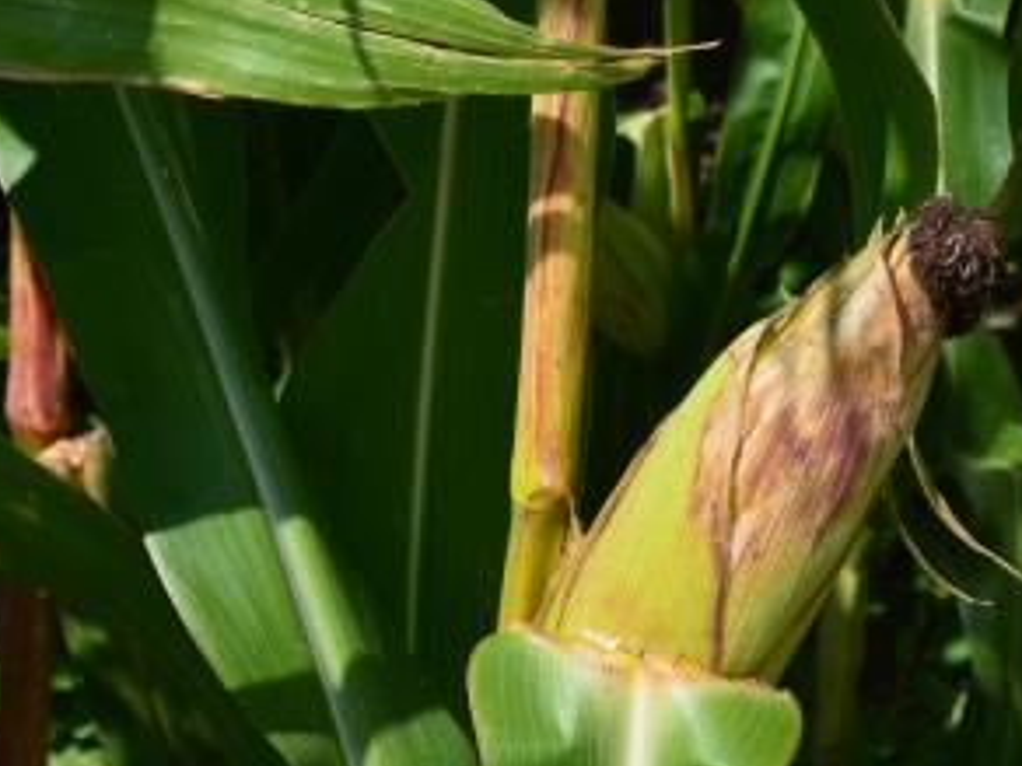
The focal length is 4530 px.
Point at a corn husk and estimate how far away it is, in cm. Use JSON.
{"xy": [775, 459], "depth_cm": 147.0}
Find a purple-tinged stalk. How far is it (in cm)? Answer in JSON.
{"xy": [22, 603], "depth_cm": 194.0}
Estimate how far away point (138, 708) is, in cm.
206.2
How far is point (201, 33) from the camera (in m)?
1.468
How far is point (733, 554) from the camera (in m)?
1.479
